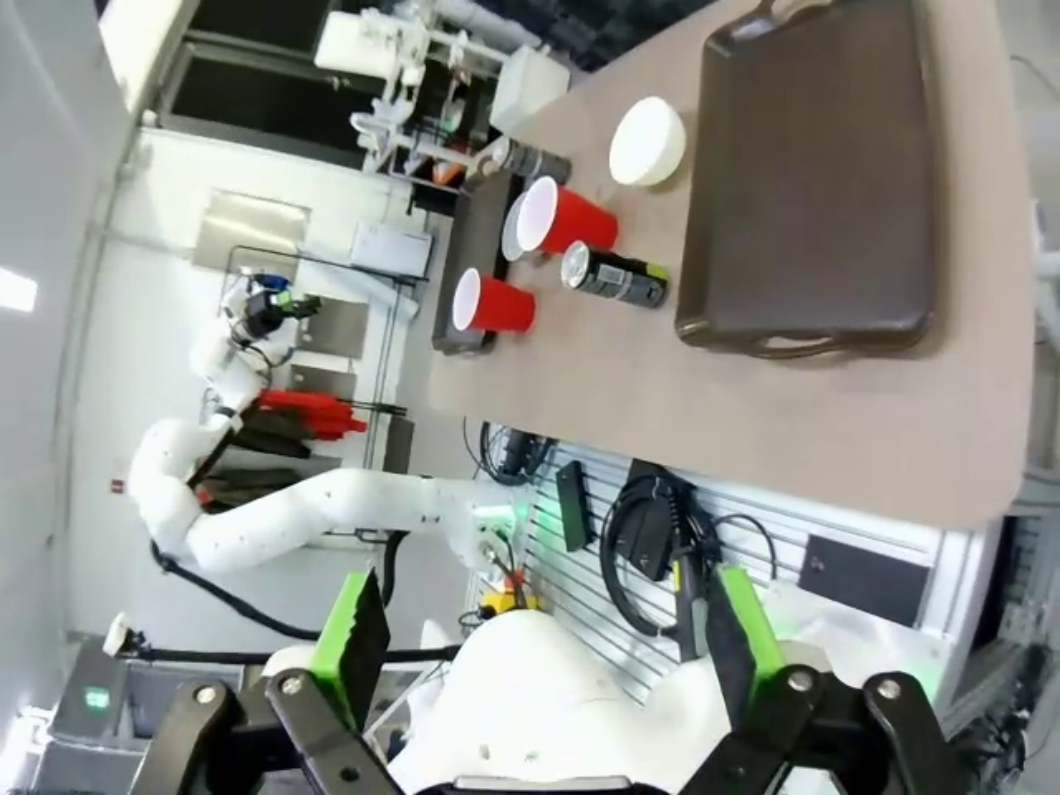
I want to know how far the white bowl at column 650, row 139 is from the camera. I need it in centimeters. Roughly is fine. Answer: 64 cm
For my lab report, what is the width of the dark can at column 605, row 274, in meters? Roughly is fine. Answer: 0.05 m
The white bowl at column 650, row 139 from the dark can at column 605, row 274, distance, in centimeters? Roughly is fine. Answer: 18 cm
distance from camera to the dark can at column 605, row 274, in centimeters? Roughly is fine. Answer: 62 cm
